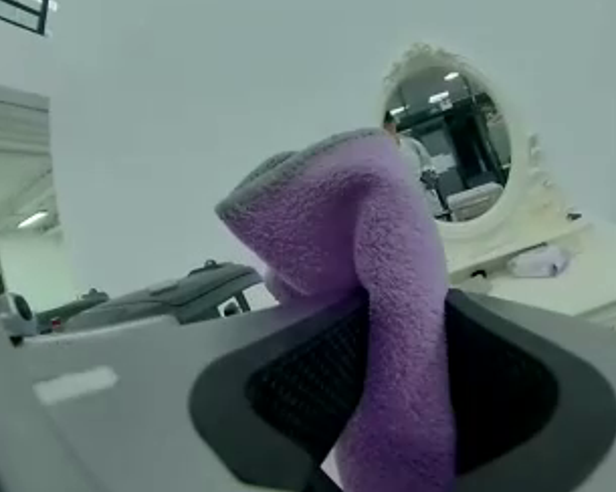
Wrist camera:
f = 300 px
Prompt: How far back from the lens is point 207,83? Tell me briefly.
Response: Roughly 1248 millimeters.

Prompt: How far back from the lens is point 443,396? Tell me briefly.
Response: Roughly 105 millimeters.

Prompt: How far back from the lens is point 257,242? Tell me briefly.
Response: Roughly 126 millimeters.

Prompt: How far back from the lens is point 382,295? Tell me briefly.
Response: Roughly 105 millimeters.

